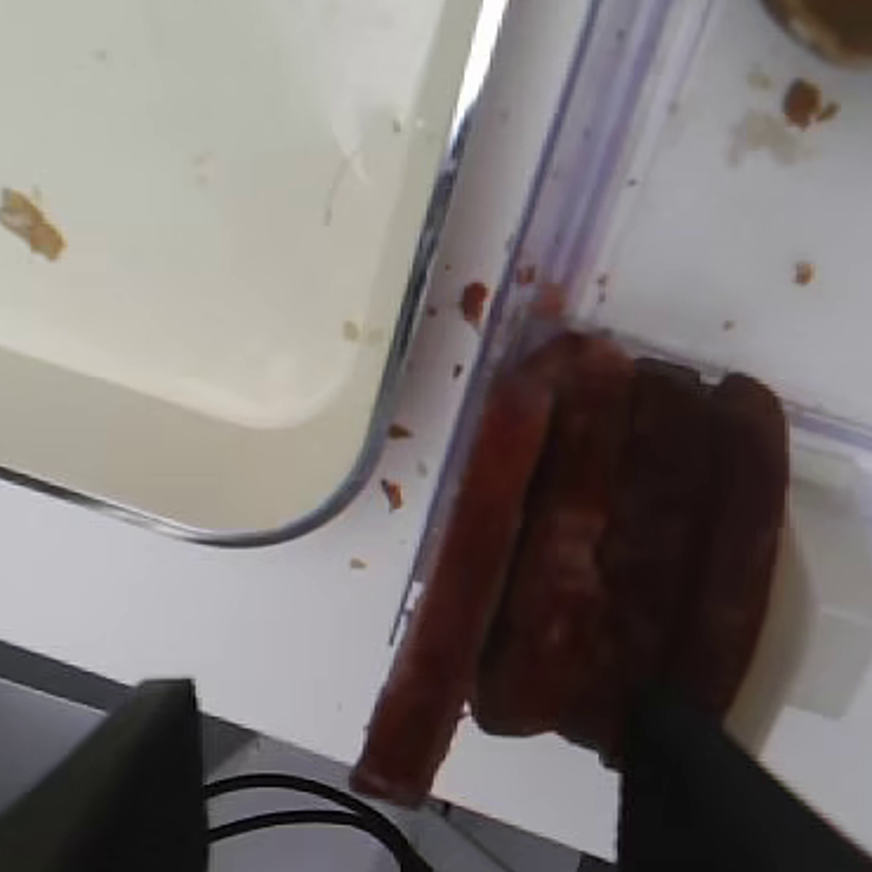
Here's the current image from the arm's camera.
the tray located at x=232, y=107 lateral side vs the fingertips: left
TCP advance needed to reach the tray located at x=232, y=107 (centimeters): 9
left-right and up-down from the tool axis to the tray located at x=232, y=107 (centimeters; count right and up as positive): [-3, 6]
